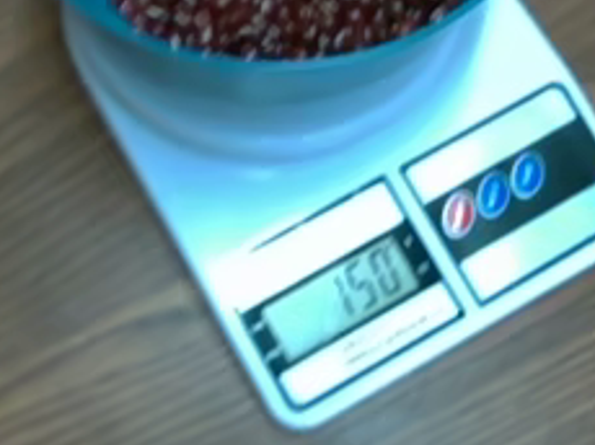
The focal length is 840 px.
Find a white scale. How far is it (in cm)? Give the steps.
Pixel: (384, 208)
Edges: (171, 229), (533, 23)
Span in the image = √((533 − 171)² + (229 − 23)²) = 417 px
Real span ≈ 15.0 cm
Distance from the camera = focal length × real span / span in the image = 840 × 15.0 / 417 = 30.2 cm
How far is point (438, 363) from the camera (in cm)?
29.8
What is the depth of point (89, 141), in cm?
31.9
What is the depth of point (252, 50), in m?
0.263
